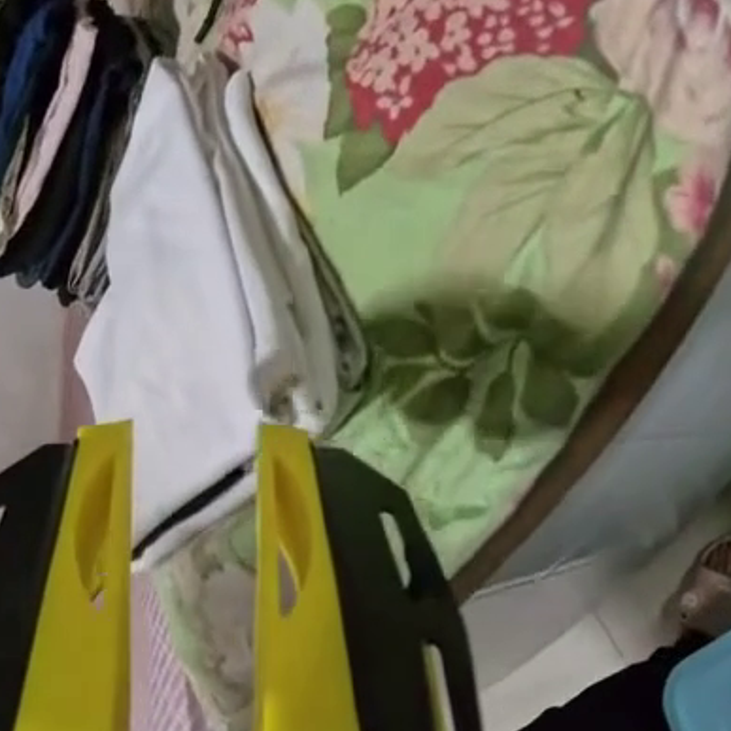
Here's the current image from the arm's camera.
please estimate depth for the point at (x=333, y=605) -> About 0.075 m from the camera.
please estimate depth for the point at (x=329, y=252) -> About 0.194 m from the camera.
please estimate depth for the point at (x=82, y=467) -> About 0.086 m from the camera.
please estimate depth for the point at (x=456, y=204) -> About 0.157 m from the camera.
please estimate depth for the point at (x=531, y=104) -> About 0.138 m from the camera.
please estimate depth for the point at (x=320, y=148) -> About 0.187 m from the camera.
